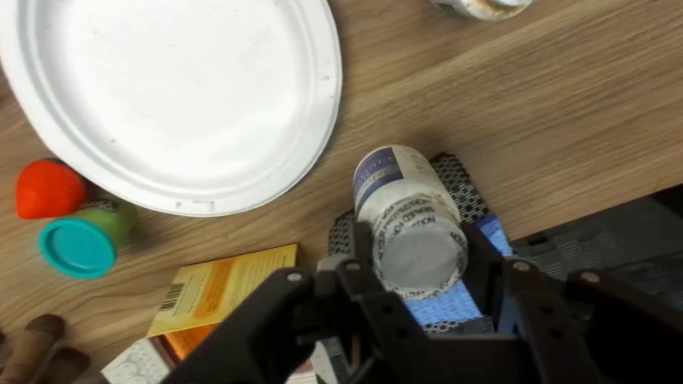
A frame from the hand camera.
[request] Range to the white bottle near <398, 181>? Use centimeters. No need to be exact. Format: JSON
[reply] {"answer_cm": 17}
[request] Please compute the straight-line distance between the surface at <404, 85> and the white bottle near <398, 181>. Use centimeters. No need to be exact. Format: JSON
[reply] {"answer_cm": 14}
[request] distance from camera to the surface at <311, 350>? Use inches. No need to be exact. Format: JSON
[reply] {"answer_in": 5}
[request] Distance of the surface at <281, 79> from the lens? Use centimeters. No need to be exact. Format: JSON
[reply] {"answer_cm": 27}
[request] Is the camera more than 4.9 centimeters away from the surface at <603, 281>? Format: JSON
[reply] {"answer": true}
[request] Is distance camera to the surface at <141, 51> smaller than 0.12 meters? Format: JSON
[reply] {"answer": false}
